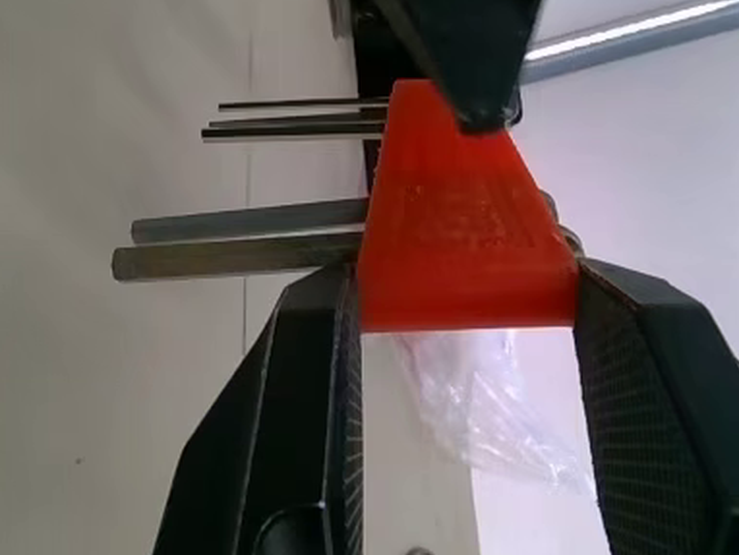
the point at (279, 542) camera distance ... 2.4 in
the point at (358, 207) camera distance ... 4.3 in
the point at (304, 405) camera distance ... 2.7 in
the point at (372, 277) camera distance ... 3.7 in
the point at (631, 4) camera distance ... 34.7 in
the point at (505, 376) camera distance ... 24.0 in
